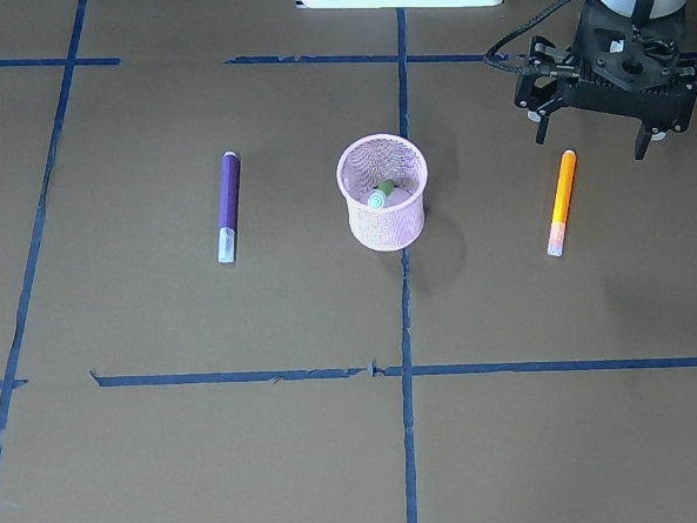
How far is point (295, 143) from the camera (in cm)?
93.9
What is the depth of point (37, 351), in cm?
82.4
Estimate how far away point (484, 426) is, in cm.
81.5
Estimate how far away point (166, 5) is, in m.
1.015
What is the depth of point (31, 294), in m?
0.850
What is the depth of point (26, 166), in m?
0.916
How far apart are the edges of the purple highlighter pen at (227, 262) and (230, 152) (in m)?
0.131
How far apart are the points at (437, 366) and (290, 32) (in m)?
0.471
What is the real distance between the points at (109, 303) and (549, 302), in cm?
46.3
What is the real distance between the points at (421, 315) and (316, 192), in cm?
19.0
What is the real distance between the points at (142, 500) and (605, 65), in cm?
58.1
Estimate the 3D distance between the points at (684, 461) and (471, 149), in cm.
41.7
